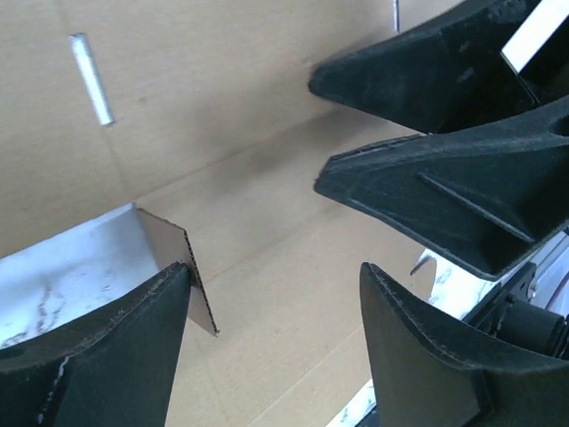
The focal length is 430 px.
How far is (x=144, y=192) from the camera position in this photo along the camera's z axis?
16.8 cm

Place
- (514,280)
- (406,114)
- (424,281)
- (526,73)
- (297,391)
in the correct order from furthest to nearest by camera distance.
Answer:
(514,280) > (424,281) > (297,391) > (406,114) > (526,73)

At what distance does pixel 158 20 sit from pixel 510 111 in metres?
0.153

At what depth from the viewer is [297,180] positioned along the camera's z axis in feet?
0.732

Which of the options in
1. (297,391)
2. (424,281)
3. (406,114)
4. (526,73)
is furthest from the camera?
(424,281)

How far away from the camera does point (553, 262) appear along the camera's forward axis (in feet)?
2.047

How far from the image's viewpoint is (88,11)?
0.460ft

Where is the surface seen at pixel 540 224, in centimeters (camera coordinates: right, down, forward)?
(9.1, 0.4, 15.0)

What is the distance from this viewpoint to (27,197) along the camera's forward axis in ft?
0.464

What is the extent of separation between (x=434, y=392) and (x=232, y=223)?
0.459ft

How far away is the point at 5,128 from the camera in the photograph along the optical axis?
5.22 inches

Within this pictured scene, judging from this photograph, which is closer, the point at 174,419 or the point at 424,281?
the point at 174,419

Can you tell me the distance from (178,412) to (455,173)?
167 mm

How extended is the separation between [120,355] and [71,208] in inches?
3.14

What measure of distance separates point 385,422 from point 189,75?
13.8 centimetres

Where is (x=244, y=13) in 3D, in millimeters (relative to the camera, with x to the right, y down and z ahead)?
(-16, -83, 178)

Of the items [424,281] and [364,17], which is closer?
[364,17]

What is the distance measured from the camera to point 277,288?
0.233m

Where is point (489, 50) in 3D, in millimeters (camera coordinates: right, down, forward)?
(95, -76, 198)

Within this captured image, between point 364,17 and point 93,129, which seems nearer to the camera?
point 93,129

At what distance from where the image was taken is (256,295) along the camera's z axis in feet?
0.733

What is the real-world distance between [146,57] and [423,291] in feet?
0.951

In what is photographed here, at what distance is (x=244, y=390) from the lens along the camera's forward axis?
0.235 m
